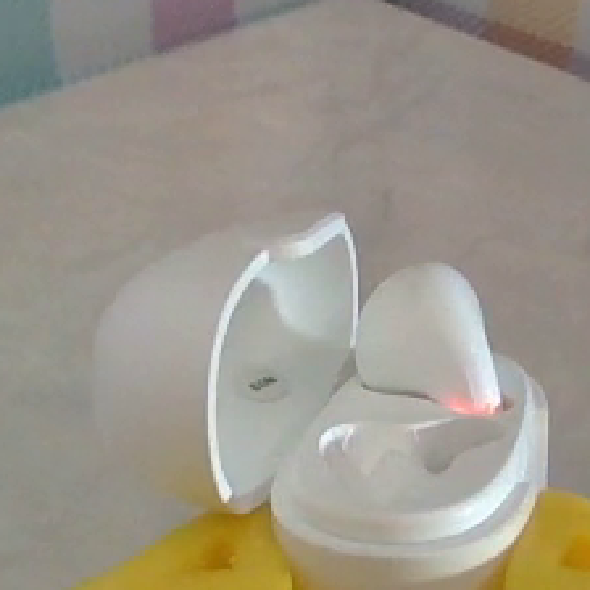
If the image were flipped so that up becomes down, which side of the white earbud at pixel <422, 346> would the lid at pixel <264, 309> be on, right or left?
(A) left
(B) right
A
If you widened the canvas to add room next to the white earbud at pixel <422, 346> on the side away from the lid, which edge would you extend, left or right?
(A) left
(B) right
B
